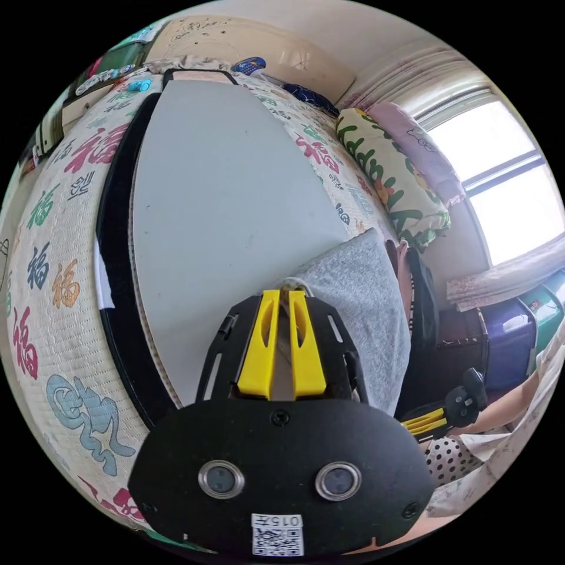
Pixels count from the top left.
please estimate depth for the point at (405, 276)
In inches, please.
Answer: Around 26.4 in.
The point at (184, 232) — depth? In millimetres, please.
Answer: Around 262 mm.
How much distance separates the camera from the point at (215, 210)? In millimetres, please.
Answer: Around 305 mm.
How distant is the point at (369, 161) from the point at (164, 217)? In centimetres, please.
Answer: Around 133.1 cm.
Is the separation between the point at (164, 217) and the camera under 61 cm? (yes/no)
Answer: Yes.
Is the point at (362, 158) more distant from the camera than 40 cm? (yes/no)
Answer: Yes.
